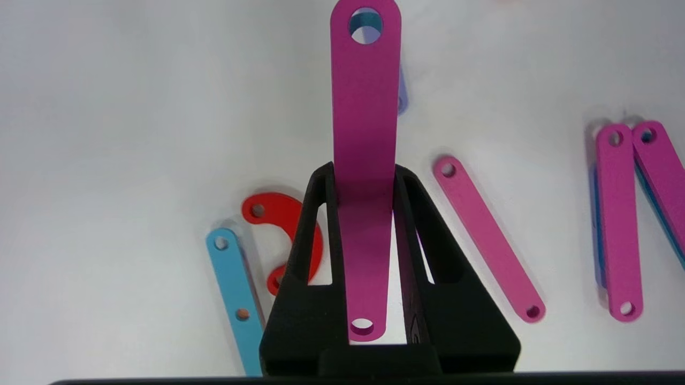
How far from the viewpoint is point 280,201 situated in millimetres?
222

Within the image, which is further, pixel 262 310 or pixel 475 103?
pixel 262 310

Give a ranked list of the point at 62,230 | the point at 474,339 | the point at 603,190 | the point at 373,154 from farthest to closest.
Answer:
the point at 62,230, the point at 603,190, the point at 373,154, the point at 474,339

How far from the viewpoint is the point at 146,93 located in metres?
0.22

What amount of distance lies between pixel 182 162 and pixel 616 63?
0.28 m

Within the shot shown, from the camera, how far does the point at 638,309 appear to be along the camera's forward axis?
0.22 metres

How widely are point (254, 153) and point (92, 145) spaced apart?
0.11 m

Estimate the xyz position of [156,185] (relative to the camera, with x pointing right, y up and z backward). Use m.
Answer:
(-0.123, 0.003, -0.231)

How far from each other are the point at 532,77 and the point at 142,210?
0.27 meters

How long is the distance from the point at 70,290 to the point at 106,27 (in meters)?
0.18

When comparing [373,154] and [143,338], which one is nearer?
[373,154]

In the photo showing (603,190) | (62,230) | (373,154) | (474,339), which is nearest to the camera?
(474,339)

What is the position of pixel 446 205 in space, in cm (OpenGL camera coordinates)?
(7.0, -1.0, -22.7)

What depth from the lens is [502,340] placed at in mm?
66

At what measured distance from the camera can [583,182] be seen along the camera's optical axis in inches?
8.79

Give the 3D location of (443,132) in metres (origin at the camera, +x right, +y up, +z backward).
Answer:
(0.067, 0.037, -0.222)

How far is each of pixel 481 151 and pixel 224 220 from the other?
0.576ft

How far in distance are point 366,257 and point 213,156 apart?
143mm

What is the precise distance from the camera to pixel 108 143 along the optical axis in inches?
9.01

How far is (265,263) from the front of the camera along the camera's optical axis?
9.27 inches

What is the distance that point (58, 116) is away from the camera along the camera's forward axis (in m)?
0.23

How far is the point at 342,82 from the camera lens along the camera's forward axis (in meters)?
0.10

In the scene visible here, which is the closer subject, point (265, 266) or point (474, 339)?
point (474, 339)
